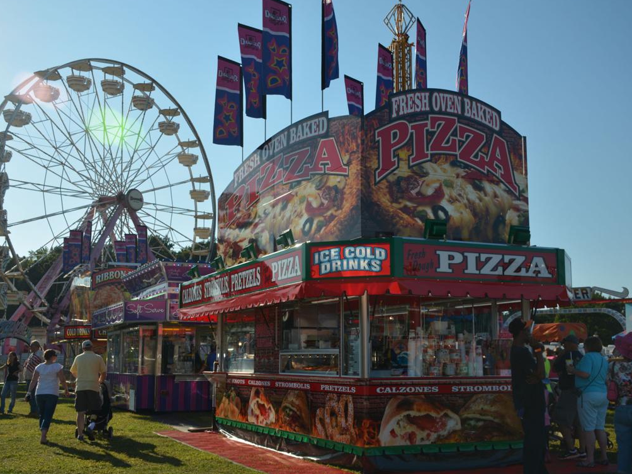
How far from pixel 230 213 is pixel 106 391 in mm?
4522

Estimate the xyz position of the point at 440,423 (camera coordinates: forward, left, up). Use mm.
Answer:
(9691, -1698, -2532)

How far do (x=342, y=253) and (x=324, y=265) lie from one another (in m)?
0.31

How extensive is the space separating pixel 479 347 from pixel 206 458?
4.40m

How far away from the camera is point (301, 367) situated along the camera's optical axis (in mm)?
11617

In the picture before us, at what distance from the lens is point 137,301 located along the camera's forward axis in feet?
61.9

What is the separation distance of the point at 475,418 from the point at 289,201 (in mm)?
4947

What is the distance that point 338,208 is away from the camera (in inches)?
438

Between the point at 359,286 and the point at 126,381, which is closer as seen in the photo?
the point at 359,286

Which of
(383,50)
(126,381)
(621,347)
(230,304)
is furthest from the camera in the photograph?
(383,50)

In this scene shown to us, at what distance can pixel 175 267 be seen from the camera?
22.1 m

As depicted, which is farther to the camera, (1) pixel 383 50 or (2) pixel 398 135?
(1) pixel 383 50

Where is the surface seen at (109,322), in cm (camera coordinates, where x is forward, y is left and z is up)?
(2093, 602, -250)

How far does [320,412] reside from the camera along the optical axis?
10351mm

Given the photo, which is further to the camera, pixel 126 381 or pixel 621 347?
pixel 126 381

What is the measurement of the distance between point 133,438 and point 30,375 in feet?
50.4

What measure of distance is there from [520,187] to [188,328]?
10.7m

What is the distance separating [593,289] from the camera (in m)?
12.0

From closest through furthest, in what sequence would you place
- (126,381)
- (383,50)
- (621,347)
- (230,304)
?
(621,347) < (230,304) < (126,381) < (383,50)

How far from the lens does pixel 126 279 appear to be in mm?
26310

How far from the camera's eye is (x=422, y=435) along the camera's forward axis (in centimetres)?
954

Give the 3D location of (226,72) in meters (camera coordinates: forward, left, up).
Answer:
(16.21, 2.02, 3.75)

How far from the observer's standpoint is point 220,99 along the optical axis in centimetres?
1621
